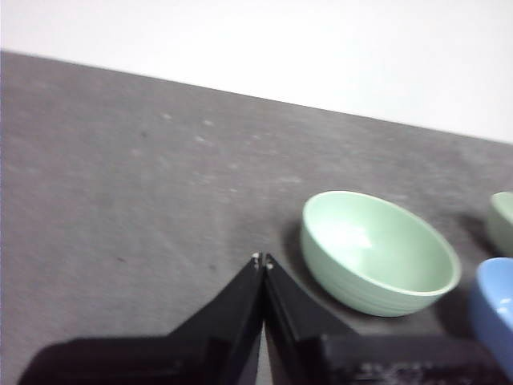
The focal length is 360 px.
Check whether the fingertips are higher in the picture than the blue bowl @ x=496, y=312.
Yes

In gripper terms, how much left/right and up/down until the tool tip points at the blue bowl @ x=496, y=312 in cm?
17.7 right / 11.0 down

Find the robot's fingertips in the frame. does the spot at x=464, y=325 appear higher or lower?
Lower

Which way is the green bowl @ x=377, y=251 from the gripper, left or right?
right

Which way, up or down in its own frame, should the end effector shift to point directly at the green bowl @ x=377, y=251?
down

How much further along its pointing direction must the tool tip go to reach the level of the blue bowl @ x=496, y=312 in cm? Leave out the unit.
11.3

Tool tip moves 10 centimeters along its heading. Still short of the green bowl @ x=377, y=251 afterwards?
Yes

